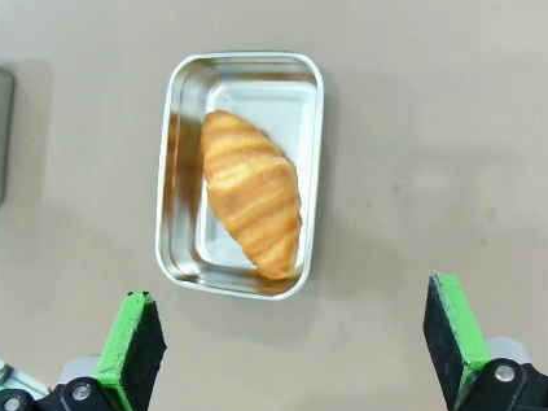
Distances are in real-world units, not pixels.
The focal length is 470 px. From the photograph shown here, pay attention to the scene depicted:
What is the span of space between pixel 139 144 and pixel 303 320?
222 millimetres

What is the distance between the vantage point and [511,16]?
0.33 metres

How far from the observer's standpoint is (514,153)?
1.092 ft

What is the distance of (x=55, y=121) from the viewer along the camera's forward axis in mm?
465

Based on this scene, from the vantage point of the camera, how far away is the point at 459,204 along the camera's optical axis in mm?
348

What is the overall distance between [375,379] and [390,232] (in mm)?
125

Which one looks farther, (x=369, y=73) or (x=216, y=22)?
(x=216, y=22)

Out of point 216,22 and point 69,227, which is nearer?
point 216,22

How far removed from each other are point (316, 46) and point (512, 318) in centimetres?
27.7

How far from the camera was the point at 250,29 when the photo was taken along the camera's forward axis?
39.5 centimetres

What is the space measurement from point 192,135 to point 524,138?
0.27 metres

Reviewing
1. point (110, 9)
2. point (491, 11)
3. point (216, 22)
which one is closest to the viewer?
point (491, 11)

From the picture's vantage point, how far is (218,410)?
1.367ft

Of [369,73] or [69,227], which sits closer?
[369,73]

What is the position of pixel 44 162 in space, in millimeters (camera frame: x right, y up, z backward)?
(-251, 45, -471)

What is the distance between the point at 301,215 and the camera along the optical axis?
0.39 m

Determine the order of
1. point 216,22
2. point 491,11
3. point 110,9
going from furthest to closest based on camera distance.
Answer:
point 110,9, point 216,22, point 491,11

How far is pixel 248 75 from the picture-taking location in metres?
0.39

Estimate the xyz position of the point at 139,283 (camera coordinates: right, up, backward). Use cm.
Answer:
(-13.0, -7.5, -43.6)

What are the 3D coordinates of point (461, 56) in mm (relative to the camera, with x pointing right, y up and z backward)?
(150, 119, -342)

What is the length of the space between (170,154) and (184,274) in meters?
0.10

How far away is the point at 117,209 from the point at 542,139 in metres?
0.39

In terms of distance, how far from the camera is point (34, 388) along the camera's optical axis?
0.67m
